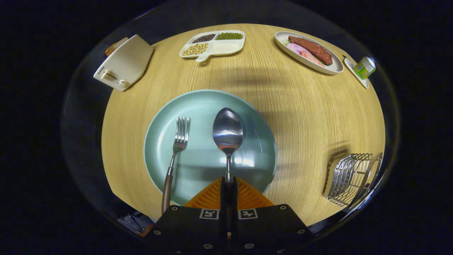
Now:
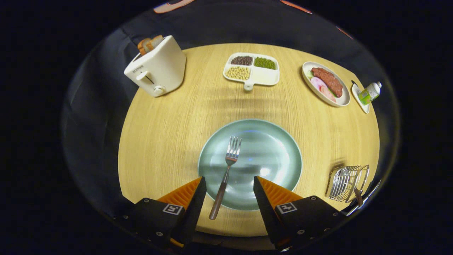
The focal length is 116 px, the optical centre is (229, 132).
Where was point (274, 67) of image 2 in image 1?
[239, 37]
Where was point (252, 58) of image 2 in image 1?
[216, 34]
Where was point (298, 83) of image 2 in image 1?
[271, 50]
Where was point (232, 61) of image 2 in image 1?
[193, 42]
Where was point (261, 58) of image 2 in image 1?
[226, 33]
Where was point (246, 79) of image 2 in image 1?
[202, 52]
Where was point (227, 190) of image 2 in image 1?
[181, 185]
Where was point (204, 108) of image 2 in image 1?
[158, 91]
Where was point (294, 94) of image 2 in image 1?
[265, 60]
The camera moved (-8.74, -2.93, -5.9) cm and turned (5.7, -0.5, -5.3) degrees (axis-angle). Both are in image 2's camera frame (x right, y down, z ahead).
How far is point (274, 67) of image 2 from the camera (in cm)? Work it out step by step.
Same point in image 1: (239, 37)
Lens distortion: too large to triangulate
Estimated depth ≈ 29.1 cm
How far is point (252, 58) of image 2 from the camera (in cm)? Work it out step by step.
Same point in image 1: (216, 34)
Lens distortion: too large to triangulate
Estimated depth ≈ 31.1 cm
